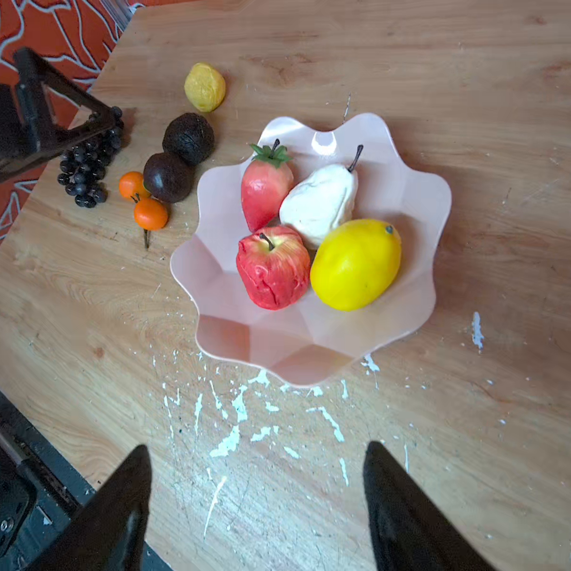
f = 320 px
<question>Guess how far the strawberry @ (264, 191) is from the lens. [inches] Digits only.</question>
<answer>12.0</answer>
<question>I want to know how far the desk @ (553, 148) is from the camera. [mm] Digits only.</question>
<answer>293</answer>
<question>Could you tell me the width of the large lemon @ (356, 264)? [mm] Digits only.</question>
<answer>79</answer>
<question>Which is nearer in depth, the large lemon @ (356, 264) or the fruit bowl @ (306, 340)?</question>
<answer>large lemon</answer>
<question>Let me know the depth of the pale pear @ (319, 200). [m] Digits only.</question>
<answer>0.282</answer>
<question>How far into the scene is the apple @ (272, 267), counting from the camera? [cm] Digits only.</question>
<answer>27.9</answer>
